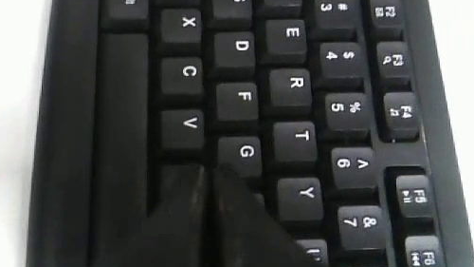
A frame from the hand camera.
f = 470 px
horizontal and vertical gripper correction for the keyboard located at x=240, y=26 ... Right 1 cm and up 4 cm
TCP to the keyboard along tool axis ... 7 cm
